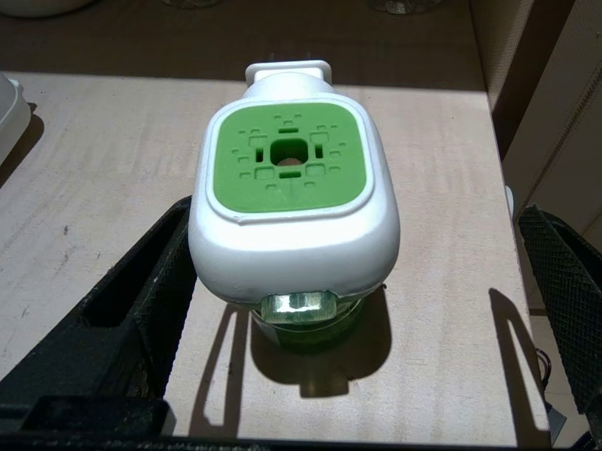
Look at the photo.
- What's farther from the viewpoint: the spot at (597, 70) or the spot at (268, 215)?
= spot at (597, 70)
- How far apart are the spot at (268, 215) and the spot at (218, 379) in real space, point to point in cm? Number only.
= 8.7
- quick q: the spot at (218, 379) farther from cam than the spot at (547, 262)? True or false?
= True.
